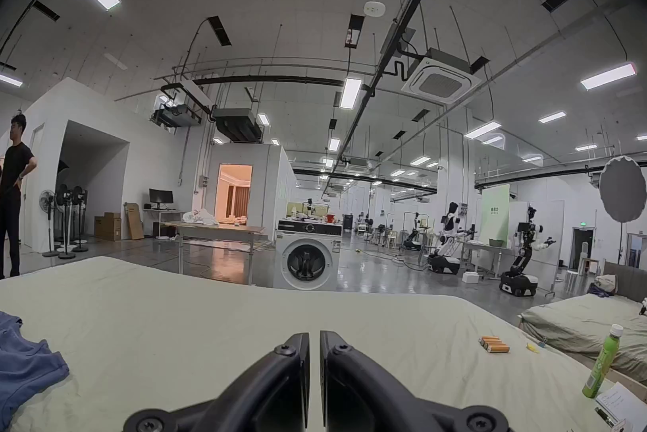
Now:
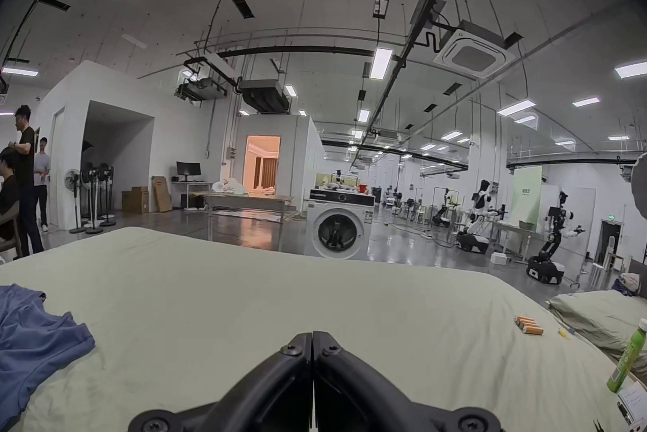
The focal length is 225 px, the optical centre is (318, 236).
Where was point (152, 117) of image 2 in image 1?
[127, 142]
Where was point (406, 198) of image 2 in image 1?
[377, 223]
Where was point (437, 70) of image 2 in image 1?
[405, 97]
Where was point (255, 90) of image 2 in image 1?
[229, 118]
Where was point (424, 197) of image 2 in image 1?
[395, 222]
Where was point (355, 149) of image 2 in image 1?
[326, 177]
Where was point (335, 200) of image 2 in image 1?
[303, 231]
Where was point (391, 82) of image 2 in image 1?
[360, 110]
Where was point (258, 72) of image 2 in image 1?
[233, 100]
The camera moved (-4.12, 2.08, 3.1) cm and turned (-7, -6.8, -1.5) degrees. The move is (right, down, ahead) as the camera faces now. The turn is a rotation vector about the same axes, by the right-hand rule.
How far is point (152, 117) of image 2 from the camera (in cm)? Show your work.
Match in image 1: (127, 142)
Lens distortion: too large to triangulate
Depth by eye ≈ 396.0 cm
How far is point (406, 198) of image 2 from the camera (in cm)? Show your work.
Match in image 1: (377, 223)
Lens distortion: small
Without the rotation = (377, 223) rotated by (7, 6.8, 1.5) degrees = (408, 196)
Parallax in x = 408 − 406 = 2 px, too small to triangulate
Depth by eye ≈ 770.8 cm
